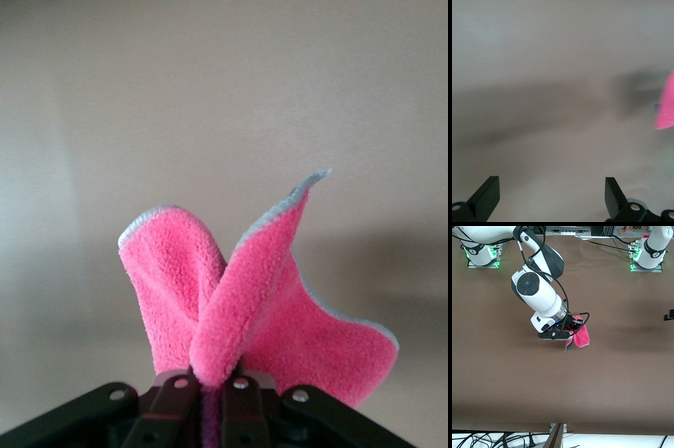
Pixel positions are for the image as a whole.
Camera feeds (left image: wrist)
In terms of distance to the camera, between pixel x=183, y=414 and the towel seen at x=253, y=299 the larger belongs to the towel seen at x=253, y=299.
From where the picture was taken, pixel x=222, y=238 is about 0.424m away.
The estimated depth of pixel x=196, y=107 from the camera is 0.418m.
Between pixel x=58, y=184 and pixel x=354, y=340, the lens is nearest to pixel x=354, y=340.
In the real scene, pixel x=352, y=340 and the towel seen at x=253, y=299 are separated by 0.066m, point to point.
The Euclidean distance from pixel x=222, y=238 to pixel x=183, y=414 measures 0.326m.
